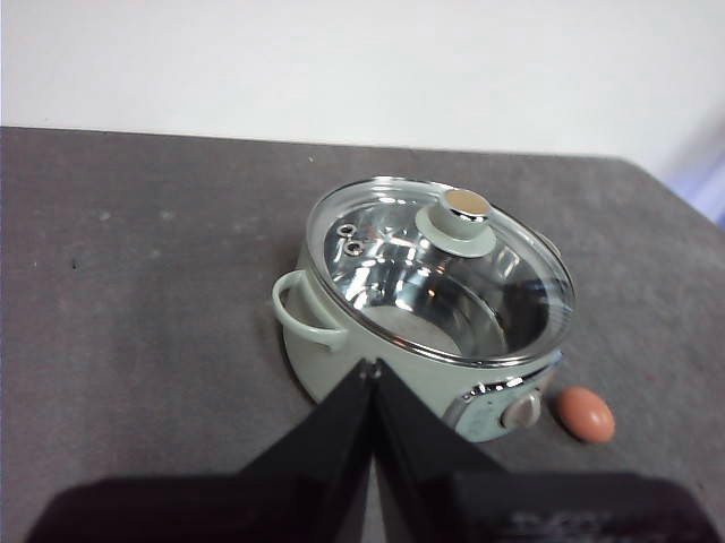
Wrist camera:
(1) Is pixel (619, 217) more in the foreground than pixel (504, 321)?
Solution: Nope.
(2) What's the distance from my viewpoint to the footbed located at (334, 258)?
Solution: No footbed in view, so I can't say.
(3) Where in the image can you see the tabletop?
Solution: (148, 284)
